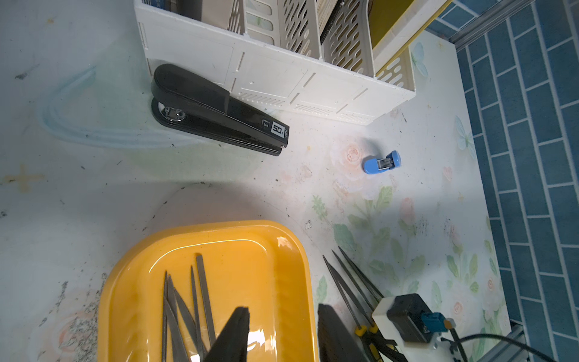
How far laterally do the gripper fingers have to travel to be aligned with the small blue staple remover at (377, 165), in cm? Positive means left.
-15.9

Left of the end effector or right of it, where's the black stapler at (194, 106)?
left

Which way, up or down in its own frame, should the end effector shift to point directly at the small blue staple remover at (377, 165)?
down

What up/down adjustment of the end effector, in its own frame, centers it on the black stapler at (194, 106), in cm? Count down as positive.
-7.0

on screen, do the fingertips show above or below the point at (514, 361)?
above

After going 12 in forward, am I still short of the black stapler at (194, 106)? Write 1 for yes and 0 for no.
0

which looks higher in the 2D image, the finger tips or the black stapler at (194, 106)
the black stapler at (194, 106)

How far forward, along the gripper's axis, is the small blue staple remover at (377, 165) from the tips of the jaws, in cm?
26.4

